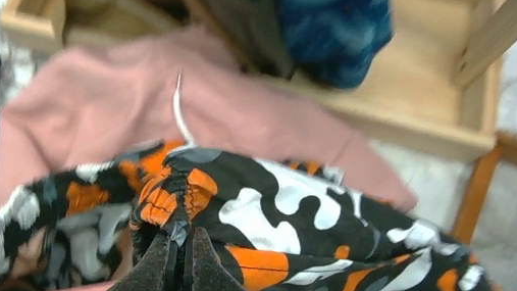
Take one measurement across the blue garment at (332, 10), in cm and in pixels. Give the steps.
Physical size ≈ 8.0 cm
Opposite edges: (277, 10), (390, 10)
Apparent size = 390 - 277 = 113 px
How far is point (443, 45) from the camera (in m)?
0.55
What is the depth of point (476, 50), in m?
0.50
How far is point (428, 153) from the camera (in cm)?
51.1
